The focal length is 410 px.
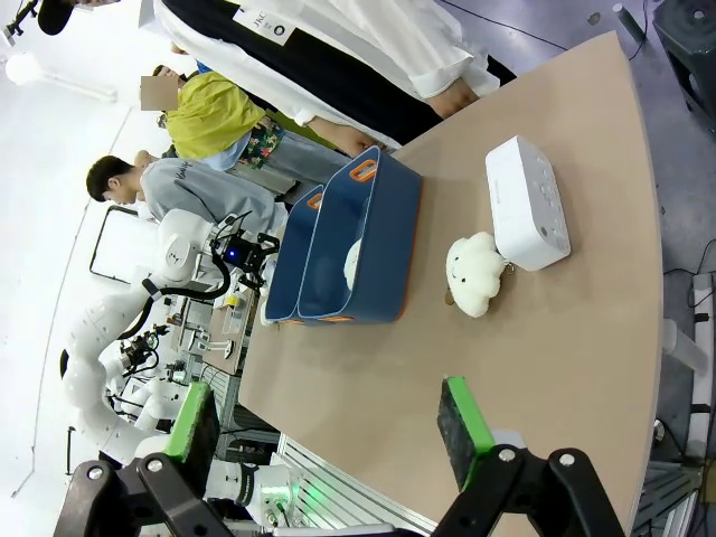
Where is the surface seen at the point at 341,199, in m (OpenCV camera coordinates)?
(-0.034, -0.148, 0.774)

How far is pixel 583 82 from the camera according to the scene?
405mm

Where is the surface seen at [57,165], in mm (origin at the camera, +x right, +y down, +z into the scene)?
(-3928, -1449, 4115)

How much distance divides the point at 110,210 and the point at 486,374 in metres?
5.423

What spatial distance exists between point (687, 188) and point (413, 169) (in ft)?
3.136

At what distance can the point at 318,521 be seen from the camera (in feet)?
2.884

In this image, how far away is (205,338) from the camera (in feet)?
9.595

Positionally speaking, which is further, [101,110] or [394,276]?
[101,110]

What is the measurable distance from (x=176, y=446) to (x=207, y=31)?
33.17 inches

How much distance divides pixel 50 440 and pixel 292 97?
16.415 ft

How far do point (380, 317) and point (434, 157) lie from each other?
28.2 centimetres

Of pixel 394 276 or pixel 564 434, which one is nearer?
pixel 564 434

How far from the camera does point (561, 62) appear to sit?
0.446 m

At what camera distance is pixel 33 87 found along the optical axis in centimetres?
390.7

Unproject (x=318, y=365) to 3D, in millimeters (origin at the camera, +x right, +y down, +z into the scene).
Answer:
(-82, 179, 801)

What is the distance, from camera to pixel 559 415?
335 mm

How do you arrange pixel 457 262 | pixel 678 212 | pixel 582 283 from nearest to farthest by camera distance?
pixel 582 283, pixel 457 262, pixel 678 212

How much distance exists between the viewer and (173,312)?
4405 mm

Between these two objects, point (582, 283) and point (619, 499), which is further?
point (582, 283)

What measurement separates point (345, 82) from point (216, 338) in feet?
6.924

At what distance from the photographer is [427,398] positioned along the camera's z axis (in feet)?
1.644

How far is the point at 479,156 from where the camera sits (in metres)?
0.552

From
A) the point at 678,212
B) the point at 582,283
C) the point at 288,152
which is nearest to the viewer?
the point at 582,283
